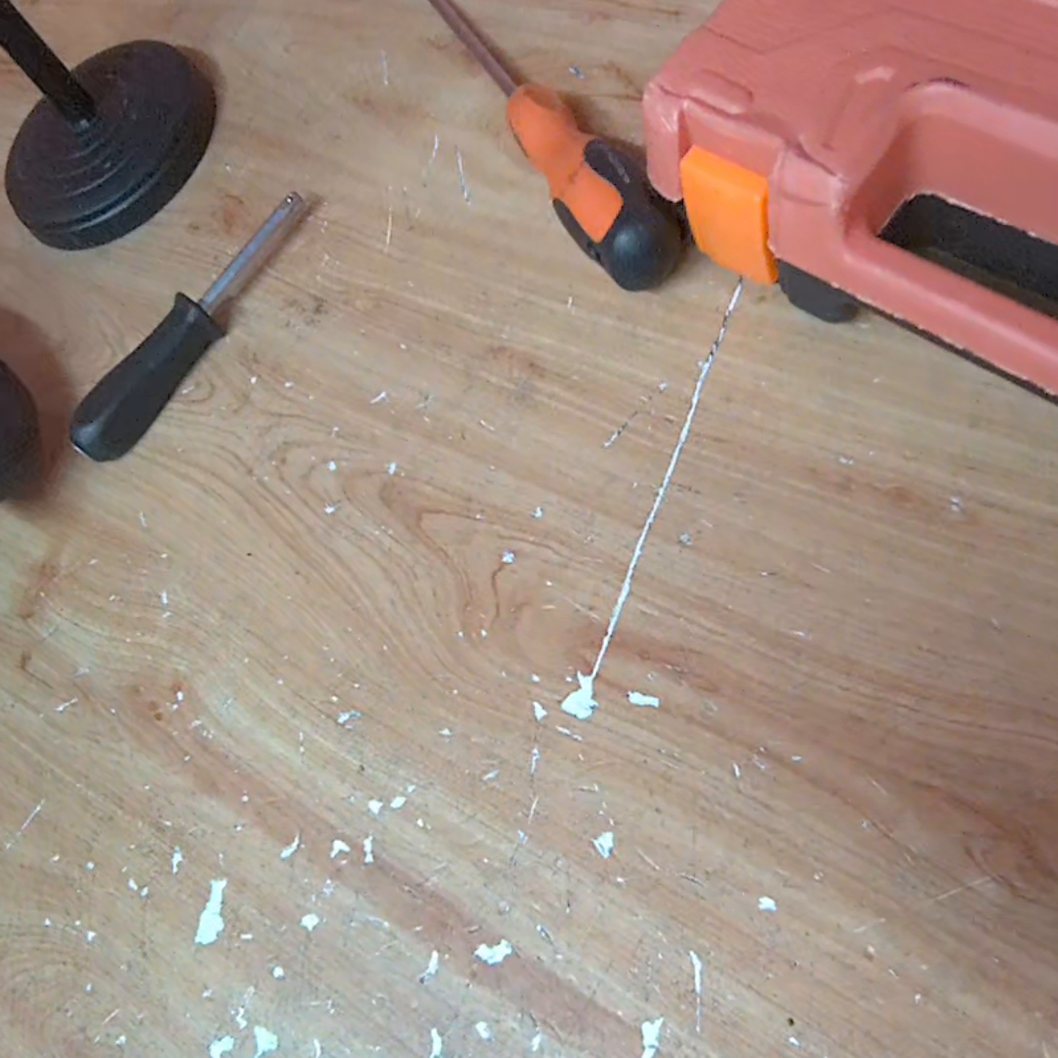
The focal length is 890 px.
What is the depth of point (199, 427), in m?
0.379
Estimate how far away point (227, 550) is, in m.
0.352
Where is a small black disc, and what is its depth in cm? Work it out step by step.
Position in the image: (92, 175)
Edge pixels: (25, 224), (194, 68)
Span in the image = sqrt((194 - 25)^2 + (224 - 68)^2) = 230 px
Actual span: about 11.2 cm
Distance = focal length * actual span / span in the image = 890 * 11.2 / 230 = 43.3 cm
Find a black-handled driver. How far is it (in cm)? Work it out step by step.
Position in the image: (118, 412)
Edge pixels: (81, 452), (305, 203)
Span in the image = sqrt((305 - 81)^2 + (452 - 203)^2) = 335 px
Actual span: about 14.2 cm
Distance = focal length * actual span / span in the image = 890 * 14.2 / 335 = 37.7 cm
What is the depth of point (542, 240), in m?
0.360
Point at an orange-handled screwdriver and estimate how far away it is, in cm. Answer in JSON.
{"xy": [612, 213], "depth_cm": 31.0}
